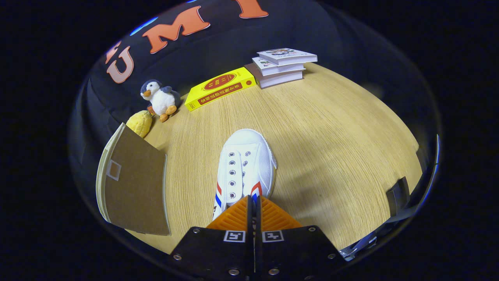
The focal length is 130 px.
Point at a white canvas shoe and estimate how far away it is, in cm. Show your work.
Position in the image: (246, 168)
Edges: (217, 172), (274, 179)
Span in pixels = √((274 − 217)² + (179 − 172)²) = 57 px
Physical span ≈ 7.8 cm
Depth = focal length × physical span / span in pixels = 130 × 7.8 / 57 = 17.8 cm
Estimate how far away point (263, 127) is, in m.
0.27
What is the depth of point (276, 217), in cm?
9.5
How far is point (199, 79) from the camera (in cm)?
60.7
